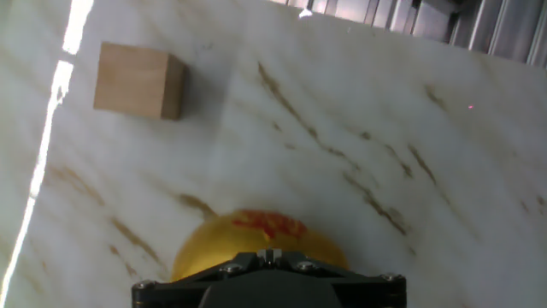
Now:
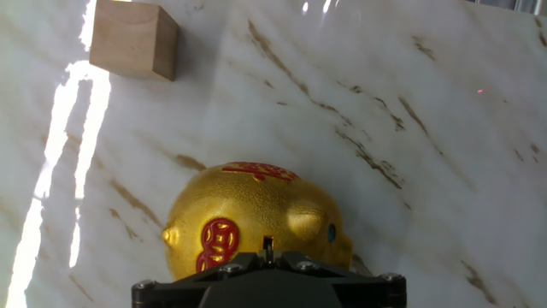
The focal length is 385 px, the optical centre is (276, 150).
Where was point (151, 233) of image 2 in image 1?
[151, 271]
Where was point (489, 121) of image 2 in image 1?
[496, 173]
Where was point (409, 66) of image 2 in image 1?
[420, 114]
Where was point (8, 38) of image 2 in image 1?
[5, 68]
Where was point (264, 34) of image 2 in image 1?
[274, 76]
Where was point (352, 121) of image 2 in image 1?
[360, 167]
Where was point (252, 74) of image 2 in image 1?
[260, 115]
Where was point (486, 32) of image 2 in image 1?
[498, 83]
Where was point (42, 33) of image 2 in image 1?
[42, 65]
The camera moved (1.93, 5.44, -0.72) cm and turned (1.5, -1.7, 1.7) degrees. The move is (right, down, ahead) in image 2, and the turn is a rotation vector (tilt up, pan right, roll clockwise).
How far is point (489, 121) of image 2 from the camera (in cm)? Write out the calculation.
In image 1: (496, 173)
Lens distortion: small
Without the rotation = (496, 173) rotated by (-1.5, 1.7, -1.7) degrees = (513, 177)
Disparity in y = 177 - 121 = 56 px
Pixels from centre = 177 - 150 = 27 px
Depth = (focal length × move down - pixels from centre × move ahead) / disparity = (385 × 5.44 - 27 × (-0.72)) / 56 = (2094.4 - (-19.44)) / 56 = 2113.84 / 56 = 37.7 cm
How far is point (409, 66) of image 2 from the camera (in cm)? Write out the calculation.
In image 1: (420, 114)
Lens distortion: small
Without the rotation = (420, 114) rotated by (-1.5, 1.7, -1.7) degrees = (432, 119)
Disparity in y = 119 - 66 = 53 px
Pixels from centre = 119 - 150 = -31 px
Depth = (focal length × move down - pixels from centre × move ahead) / disparity = (385 × 5.44 - (-31) × (-0.72)) / 53 = (2094.4 - 22.32) / 53 = 2072.08 / 53 = 39.1 cm
